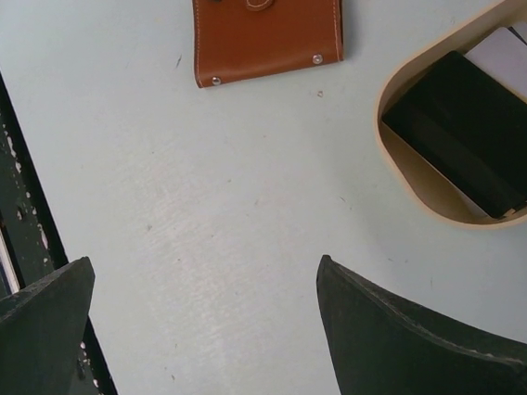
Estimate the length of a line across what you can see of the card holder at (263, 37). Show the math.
Actual size ≈ 10.4 cm
Edge pixels: (194, 43), (341, 41)
Size in pixels = √((341 - 194)² + (43 - 41)²) = 147 px
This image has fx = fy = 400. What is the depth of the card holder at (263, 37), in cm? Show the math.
Distance = focal length × actual size / size in pixels = 400 × 10.4 / 147 = 28.3 cm
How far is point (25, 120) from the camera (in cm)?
38.1
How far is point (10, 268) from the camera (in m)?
0.377
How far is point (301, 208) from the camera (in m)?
0.276
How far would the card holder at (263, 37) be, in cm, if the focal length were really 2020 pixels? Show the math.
Distance = focal length × actual size / size in pixels = 2020 × 10.4 / 147 = 142.9 cm
